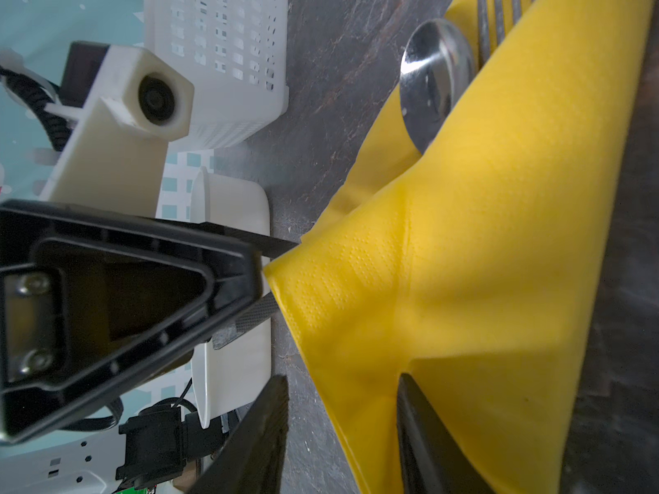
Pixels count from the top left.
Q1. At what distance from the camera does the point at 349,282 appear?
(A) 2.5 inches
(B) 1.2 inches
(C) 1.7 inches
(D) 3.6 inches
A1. D

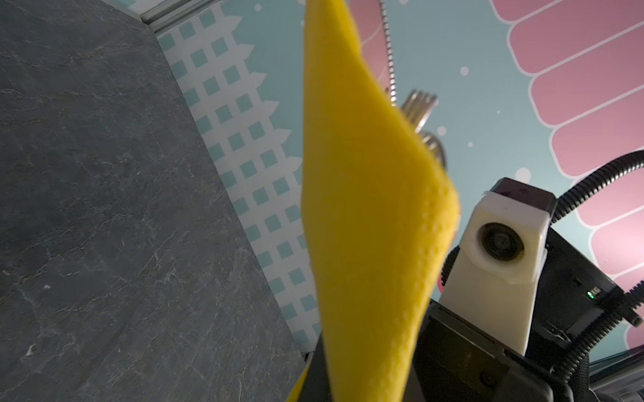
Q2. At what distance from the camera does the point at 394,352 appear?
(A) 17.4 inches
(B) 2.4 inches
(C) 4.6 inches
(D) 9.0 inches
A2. B

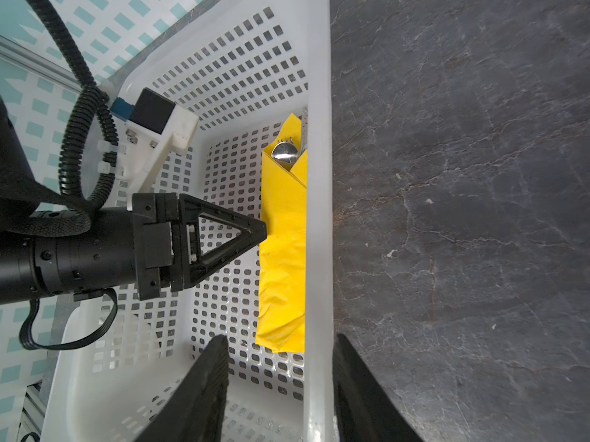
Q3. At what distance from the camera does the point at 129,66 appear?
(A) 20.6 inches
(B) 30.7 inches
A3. A

